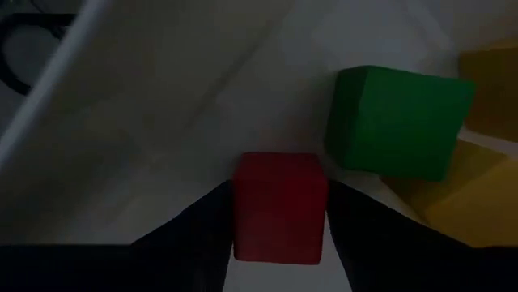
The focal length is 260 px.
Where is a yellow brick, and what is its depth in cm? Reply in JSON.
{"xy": [466, 205], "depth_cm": 7.8}
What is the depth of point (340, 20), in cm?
9.2
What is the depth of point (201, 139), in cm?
10.8
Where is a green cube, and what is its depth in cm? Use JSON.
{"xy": [400, 109], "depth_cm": 7.1}
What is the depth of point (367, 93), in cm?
7.0
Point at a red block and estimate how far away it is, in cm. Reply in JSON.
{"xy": [279, 183], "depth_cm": 8.1}
